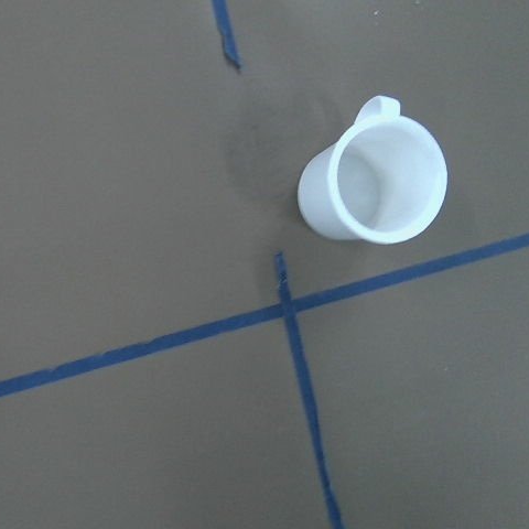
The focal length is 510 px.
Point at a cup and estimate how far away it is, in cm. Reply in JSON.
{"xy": [374, 187], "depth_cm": 37.9}
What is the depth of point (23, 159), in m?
0.34
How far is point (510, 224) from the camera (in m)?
0.40
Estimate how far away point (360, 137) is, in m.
0.34
